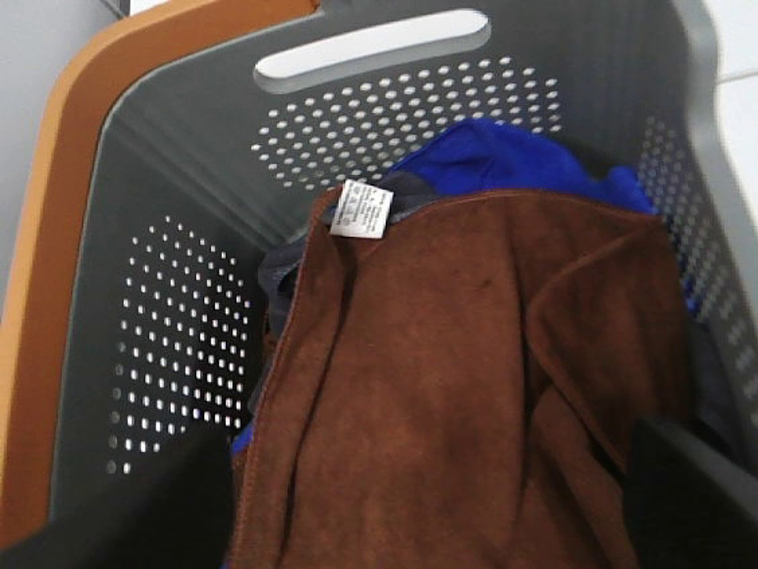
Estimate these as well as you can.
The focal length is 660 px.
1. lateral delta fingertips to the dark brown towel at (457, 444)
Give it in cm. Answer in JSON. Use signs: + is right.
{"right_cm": 1.4}
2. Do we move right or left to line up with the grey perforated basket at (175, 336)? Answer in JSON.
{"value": "left"}
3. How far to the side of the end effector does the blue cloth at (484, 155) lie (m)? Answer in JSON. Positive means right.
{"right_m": 0.036}
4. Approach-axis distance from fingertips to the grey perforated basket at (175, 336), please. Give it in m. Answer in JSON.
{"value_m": 0.202}
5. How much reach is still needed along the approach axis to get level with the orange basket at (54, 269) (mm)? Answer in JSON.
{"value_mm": 153}
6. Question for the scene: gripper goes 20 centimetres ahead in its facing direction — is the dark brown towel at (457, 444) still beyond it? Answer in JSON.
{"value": false}
